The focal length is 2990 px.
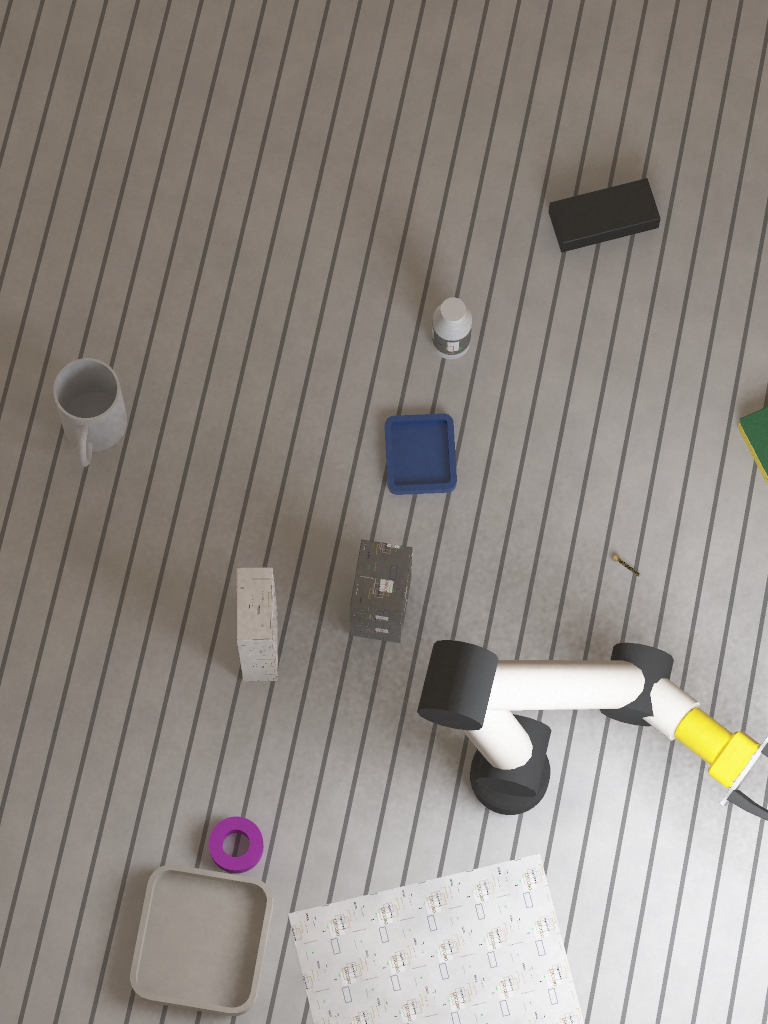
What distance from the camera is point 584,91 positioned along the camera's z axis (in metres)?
3.736

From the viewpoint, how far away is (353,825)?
3.451 metres

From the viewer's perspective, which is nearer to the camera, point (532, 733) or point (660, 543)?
point (532, 733)

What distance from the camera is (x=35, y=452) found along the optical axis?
358.8 cm

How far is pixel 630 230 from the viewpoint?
3661 millimetres

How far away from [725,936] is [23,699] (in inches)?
33.72

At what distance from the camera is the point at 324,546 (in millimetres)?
3553

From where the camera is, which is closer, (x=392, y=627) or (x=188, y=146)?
(x=392, y=627)

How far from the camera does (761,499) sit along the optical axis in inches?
140.68

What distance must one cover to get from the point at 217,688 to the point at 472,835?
0.344 meters

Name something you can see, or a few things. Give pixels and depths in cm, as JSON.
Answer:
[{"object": "mug", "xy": [90, 406], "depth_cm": 360.2}, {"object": "bottle", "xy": [451, 329], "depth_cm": 354.7}]

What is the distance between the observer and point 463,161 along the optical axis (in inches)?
145.91

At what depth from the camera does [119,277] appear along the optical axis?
3657 mm

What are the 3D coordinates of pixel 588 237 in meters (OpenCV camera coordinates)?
(0.249, -0.334, 3.645)

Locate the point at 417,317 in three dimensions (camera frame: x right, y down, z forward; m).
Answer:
(0.041, -0.237, 3.643)

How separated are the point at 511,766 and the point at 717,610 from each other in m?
0.371

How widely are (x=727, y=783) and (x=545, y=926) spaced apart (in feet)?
0.905

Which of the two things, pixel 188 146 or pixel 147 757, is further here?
pixel 188 146
